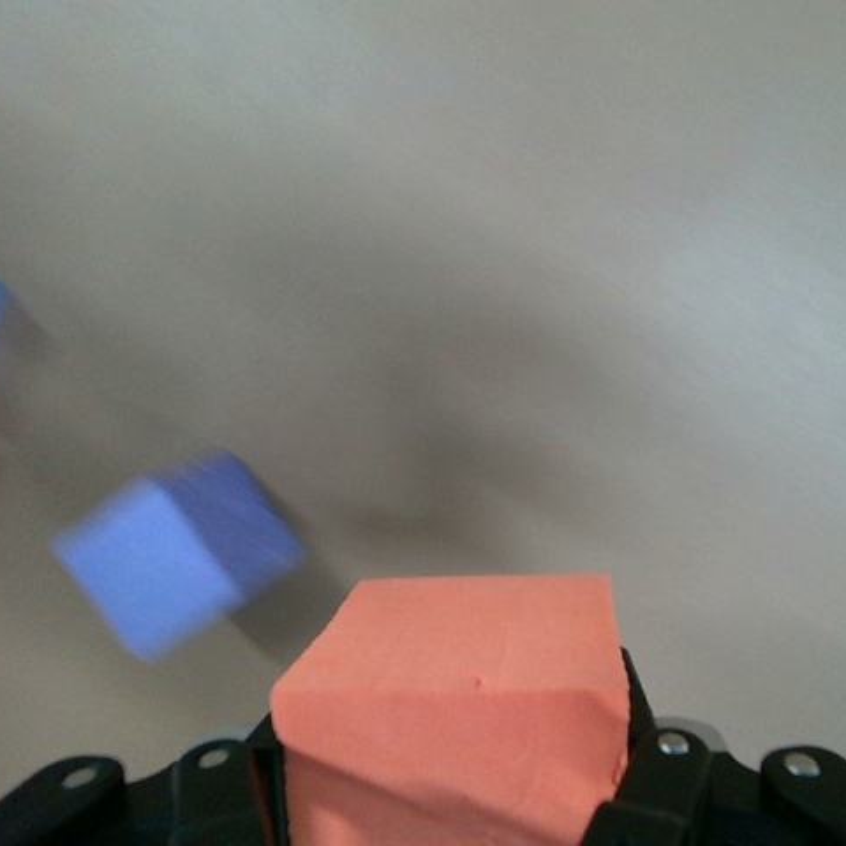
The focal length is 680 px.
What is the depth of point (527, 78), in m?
0.279
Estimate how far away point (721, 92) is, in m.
0.268
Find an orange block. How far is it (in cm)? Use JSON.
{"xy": [455, 709], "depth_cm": 11.1}
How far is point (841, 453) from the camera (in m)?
0.284
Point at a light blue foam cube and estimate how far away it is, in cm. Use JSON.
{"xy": [189, 541], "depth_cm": 27.5}
